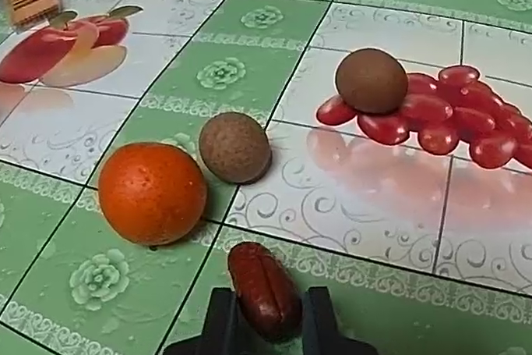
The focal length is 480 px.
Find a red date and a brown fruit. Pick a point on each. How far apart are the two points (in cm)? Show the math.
Red date: at (264, 289), depth ≈ 12.3 cm
Brown fruit: at (234, 145), depth ≈ 14.9 cm
Gap in the image plane ≈ 4.0 cm
Depth gap = 14.9 − 12.3 = 2.6 cm
Straight-line distance = √(gap in the image plane² + depth gap²) = √(4.0² + 2.6²) = 4.8 cm
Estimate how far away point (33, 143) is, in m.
0.19
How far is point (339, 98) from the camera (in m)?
0.18
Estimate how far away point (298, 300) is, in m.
0.12
